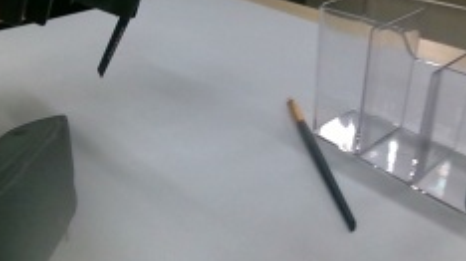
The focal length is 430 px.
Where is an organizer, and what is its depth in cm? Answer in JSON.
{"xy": [431, 64], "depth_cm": 23.5}
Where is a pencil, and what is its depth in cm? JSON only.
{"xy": [305, 130], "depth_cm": 32.7}
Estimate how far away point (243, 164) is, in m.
0.30
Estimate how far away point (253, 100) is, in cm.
38.3
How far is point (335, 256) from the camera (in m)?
0.23
